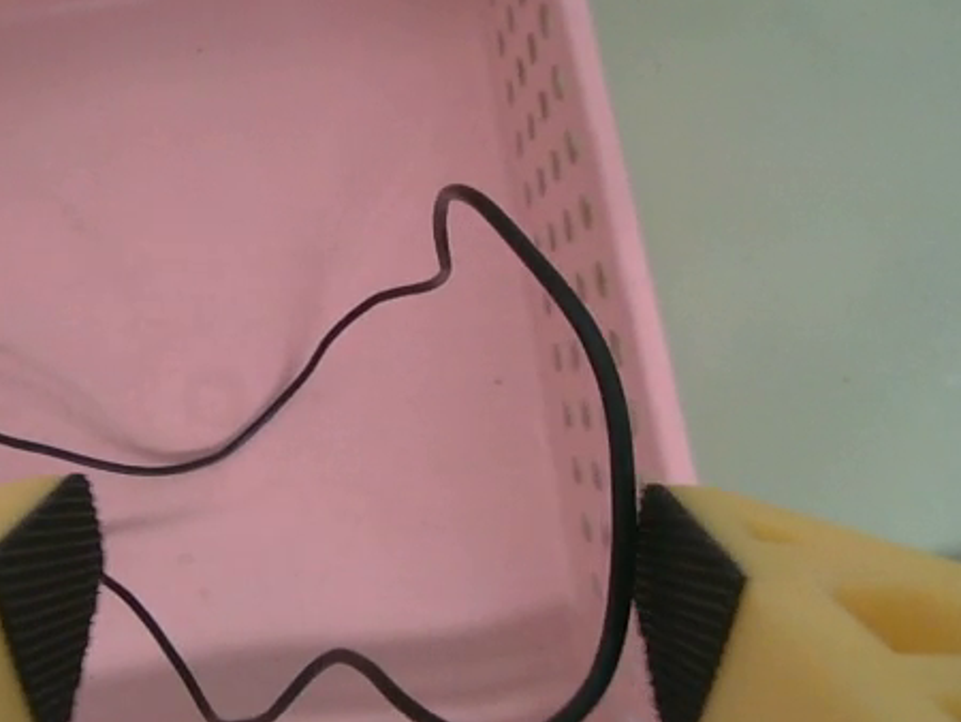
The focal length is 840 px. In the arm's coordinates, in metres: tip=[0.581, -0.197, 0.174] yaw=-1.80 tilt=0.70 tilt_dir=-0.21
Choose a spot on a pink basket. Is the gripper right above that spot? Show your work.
Pink basket: pixel (577, 142)
Spot straight below the gripper: (379, 468)
Offset right in the picture ≈ 0.043 m
Offset up in the picture ≈ 0.072 m
Picture right, in the arm's axes = (cos(yaw), sin(yaw)) = (cos(-1.80), sin(-1.80)) = (-0.227, -0.974)
Picture up, in the arm's axes = (-sin(yaw), cos(yaw)) = (0.974, -0.227)
Move = offset right * picture right + offset up * picture up = 0.043 * (-0.227, -0.974) + 0.072 * (0.974, -0.227) = (0.060, -0.058) m
Target = tip + move = (0.581, -0.197) + (0.060, -0.058) = (0.641, -0.255) m
Distance to move = sqrt(0.060^2 + (-0.058)^2) = 0.083 m
Lined up (within 0.02 m)? 0.083 >= 0.02, so no
